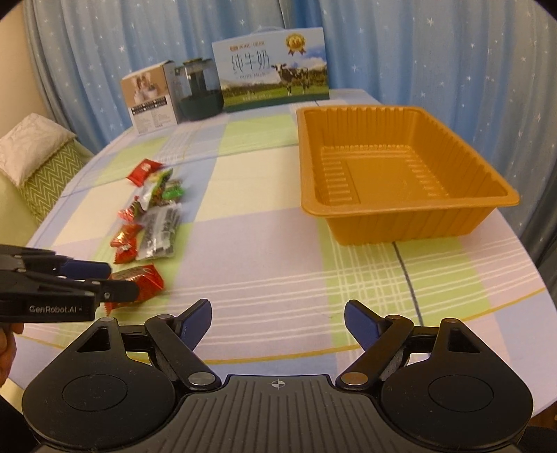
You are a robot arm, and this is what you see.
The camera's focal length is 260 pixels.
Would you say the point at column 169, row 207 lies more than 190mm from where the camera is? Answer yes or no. Yes.
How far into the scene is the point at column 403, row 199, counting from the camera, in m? 0.288m.
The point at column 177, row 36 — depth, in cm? 70.0cm.
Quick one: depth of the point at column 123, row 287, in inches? 7.5in.
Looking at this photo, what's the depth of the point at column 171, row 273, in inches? 10.0in.
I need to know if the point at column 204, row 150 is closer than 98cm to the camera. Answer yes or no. Yes.
